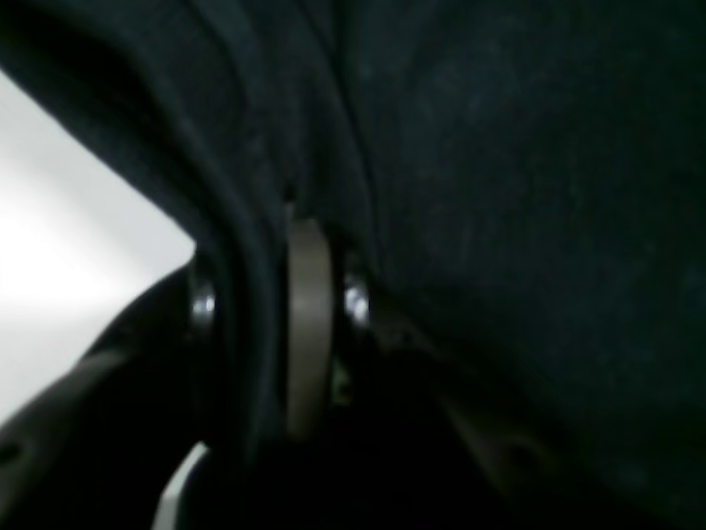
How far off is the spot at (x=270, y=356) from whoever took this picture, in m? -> 0.093
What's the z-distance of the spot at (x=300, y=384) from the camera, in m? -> 0.093
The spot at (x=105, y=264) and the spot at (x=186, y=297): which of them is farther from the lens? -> spot at (x=105, y=264)
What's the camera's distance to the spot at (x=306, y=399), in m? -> 0.094
